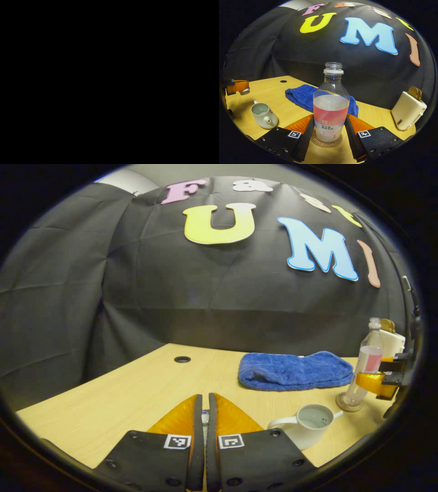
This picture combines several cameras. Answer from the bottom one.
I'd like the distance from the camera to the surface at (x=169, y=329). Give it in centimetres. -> Roughly 63.6 cm from the viewpoint.
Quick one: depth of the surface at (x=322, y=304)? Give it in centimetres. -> It's 48.4 cm away.
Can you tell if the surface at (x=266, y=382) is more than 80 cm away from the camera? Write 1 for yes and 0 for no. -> 0
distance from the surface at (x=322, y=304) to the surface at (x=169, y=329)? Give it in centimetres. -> The distance is about 67.8 cm.
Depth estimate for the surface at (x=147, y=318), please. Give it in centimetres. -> Its depth is about 63.7 cm.
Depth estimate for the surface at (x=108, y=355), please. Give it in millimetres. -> Estimated at 662 mm.
